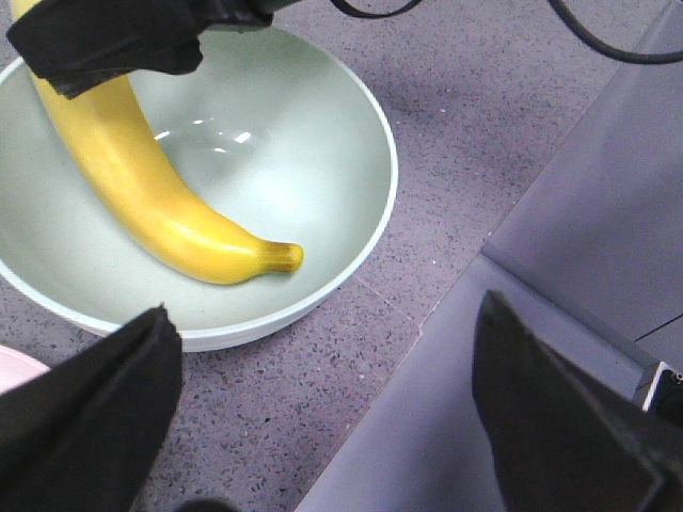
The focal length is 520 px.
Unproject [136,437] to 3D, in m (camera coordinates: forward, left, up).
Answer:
(0.091, 0.036, -0.035)

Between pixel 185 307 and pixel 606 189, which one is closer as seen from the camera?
pixel 185 307

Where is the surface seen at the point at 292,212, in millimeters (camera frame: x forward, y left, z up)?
(327, 31, 12)

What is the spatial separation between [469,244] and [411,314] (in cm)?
7.2

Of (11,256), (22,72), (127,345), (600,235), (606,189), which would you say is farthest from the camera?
(600,235)

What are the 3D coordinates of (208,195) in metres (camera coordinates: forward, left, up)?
(0.333, 0.085, 0.023)

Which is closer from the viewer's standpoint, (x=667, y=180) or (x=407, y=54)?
(x=407, y=54)

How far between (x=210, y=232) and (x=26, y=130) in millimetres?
102

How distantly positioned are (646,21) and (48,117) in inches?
23.00

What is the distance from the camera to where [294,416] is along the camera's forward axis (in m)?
0.282

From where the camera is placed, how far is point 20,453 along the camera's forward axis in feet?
0.213

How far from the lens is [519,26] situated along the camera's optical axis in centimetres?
51.8

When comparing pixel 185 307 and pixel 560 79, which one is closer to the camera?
pixel 185 307

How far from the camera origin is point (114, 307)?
269mm

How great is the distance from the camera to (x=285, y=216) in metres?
0.328

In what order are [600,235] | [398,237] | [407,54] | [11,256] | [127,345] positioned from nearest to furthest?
1. [127,345]
2. [11,256]
3. [398,237]
4. [407,54]
5. [600,235]

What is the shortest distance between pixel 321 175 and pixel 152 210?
0.332ft

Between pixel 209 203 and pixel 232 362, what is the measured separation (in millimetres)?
101

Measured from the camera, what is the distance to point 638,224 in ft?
2.727

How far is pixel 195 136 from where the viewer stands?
341mm

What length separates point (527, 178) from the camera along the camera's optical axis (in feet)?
1.342

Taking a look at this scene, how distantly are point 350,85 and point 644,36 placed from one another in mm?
425

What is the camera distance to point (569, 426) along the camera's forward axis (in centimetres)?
8.2
